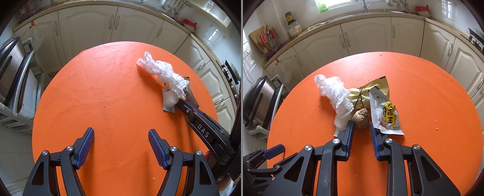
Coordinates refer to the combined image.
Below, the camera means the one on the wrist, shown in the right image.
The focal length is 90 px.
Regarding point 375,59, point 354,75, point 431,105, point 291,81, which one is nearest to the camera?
point 431,105

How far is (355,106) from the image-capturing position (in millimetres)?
109

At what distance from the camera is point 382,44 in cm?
72.6

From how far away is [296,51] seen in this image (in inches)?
22.46

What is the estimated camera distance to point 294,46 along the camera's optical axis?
532 mm

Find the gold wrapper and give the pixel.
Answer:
[366, 97]

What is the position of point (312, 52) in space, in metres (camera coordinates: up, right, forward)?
(0.398, -0.419, 0.638)

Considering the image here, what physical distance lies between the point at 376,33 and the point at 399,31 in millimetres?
230

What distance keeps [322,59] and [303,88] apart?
0.642 meters

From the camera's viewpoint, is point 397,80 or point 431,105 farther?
point 397,80

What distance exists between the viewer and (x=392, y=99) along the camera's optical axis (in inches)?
5.79

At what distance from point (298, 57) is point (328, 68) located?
67.1 centimetres

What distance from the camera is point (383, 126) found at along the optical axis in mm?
97

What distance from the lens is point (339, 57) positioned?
76.1cm

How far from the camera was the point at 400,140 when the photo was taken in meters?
0.108

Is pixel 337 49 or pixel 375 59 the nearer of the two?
pixel 375 59

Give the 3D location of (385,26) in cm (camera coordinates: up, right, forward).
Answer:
(60.4, 19.9, 58.3)

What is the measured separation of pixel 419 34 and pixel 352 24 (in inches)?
27.09
